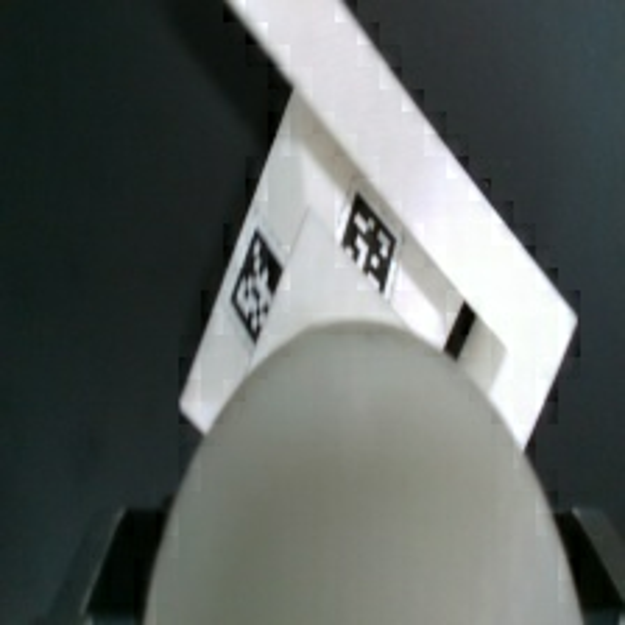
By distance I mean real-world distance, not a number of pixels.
Q: how far is it pixel (224,322) to pixel (489,258)
A: Around 0.103 metres.
Q: Pixel (503,205) vs pixel (489,258), which is nearer the lens?
A: Pixel (489,258).
Q: Compute the depth of pixel (224,322) in camera coordinates.
A: Around 0.178 metres.
Q: distance camera pixel (325,244)
A: Around 0.126 metres.
Q: Which one is closer to the lens, pixel (146,283) or pixel (509,246), in this image?
A: Pixel (509,246).
Q: Distance of pixel (467,280) from the lens?
A: Around 0.163 metres.
Q: Measure pixel (503,205) to pixel (509,246), straight line.
A: Around 0.032 metres.
